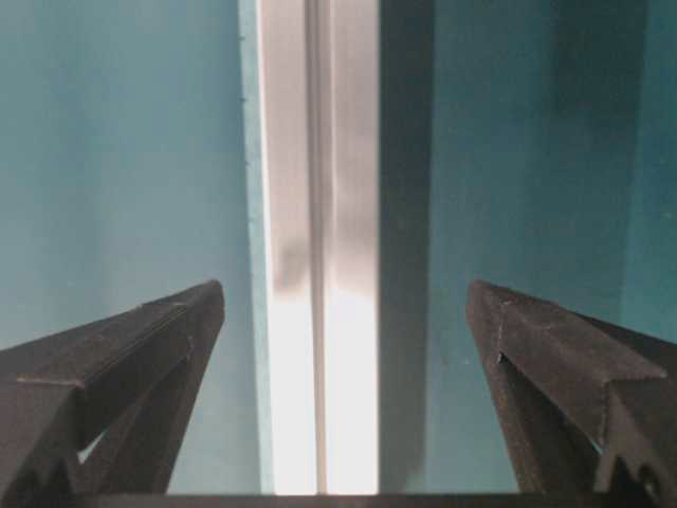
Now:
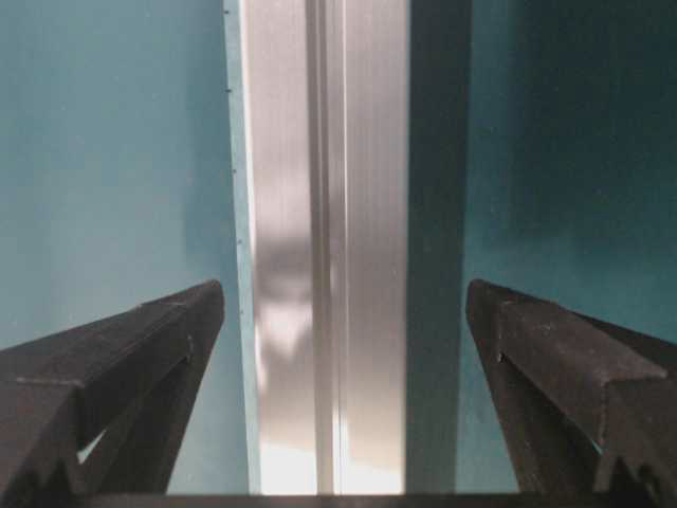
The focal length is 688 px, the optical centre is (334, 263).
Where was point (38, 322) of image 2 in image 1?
[89, 284]
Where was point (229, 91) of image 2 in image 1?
[243, 100]
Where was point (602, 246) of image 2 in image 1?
[539, 223]
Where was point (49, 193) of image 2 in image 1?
[100, 180]
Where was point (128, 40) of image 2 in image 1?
[166, 60]
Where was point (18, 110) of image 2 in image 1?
[78, 114]
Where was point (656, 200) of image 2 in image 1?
[581, 187]
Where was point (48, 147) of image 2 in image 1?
[100, 144]
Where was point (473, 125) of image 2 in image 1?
[436, 127]
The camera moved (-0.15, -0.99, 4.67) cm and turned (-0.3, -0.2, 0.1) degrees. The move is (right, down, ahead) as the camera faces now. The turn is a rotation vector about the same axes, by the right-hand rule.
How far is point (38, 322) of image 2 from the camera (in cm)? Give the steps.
In image 1: (89, 284)
Lens distortion: small
With the camera's turn undone = (89, 284) rotated by (0.3, 0.2, -0.1) degrees = (92, 281)
Shift in x = 92 - 38 = 54 px
Pixels from centre = 92 - 334 = -242 px
Depth = (focal length * move right - pixels from centre * move ahead) / shift = (688 * (-0.15) - (-242) * 4.67) / 54 = (-103.2 - (-1130.14)) / 54 = 1026.94 / 54 = 19.0 cm
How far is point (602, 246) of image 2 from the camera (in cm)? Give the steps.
In image 1: (539, 223)
Lens distortion: small
With the camera's turn undone = (539, 223) rotated by (0.3, 0.2, -0.1) degrees = (542, 219)
Shift in x = 542 - 602 = -60 px
Pixels from centre = 542 - 334 = 208 px
Depth = (focal length * move right - pixels from centre * move ahead) / shift = (688 * (-0.15) - 208 * 4.67) / (-60) = (-103.2 - 971.36) / (-60) = -1074.56 / (-60) = 17.9 cm
